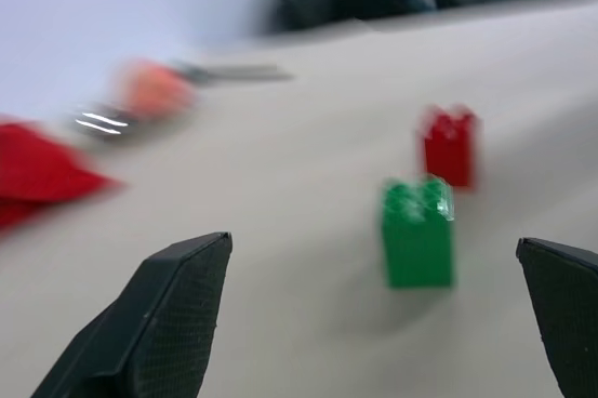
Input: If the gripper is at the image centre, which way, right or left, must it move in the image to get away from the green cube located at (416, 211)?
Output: Left.
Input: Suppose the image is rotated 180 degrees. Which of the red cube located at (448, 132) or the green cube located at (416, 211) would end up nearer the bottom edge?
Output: The red cube.
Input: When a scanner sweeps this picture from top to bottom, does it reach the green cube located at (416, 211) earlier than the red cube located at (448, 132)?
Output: No.
